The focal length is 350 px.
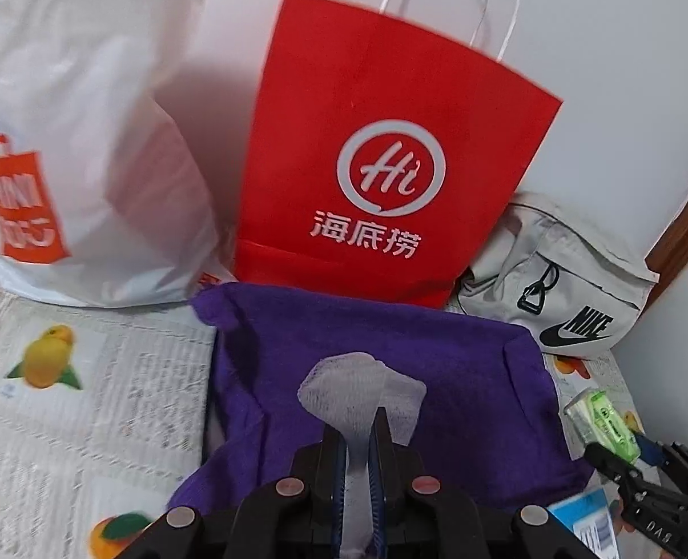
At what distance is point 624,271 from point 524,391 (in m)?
0.234

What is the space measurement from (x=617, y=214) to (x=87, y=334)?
724 millimetres

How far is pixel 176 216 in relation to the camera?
0.250m

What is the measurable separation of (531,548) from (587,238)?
1.277 ft

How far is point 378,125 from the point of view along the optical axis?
0.242 metres

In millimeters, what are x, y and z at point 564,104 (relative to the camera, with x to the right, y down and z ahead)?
(269, -230, 336)

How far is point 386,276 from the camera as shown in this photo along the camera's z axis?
339mm

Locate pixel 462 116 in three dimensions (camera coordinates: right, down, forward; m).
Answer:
(0.087, -0.126, 0.235)

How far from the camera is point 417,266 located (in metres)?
0.333

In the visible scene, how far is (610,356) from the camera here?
0.494m

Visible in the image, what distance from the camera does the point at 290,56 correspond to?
0.206 metres

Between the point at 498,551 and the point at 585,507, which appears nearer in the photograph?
the point at 498,551

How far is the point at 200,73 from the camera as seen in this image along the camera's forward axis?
29.2 cm

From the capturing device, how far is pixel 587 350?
41.1 centimetres

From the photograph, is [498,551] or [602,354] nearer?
[498,551]

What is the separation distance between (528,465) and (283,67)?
0.403 meters

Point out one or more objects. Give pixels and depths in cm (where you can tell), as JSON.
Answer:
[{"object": "thin white sheet", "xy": [359, 388]}, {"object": "purple towel", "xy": [465, 398], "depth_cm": 31.8}]

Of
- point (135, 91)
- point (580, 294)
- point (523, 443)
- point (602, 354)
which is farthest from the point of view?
point (602, 354)
